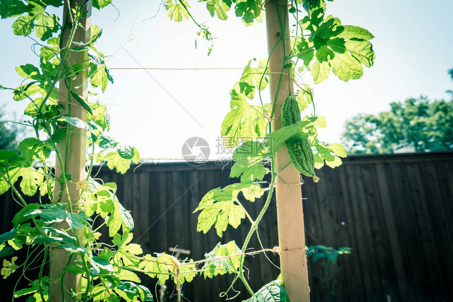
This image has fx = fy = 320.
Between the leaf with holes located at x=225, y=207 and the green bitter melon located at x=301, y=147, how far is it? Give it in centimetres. 22.9 centimetres
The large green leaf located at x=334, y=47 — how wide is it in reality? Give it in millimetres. 124 millimetres
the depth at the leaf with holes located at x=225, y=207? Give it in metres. 0.693 metres
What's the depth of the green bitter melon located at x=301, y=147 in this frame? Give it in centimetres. 55.9 centimetres
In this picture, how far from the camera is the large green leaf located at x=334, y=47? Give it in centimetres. 58.7 centimetres
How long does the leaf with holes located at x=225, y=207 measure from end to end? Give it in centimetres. 15.8 centimetres
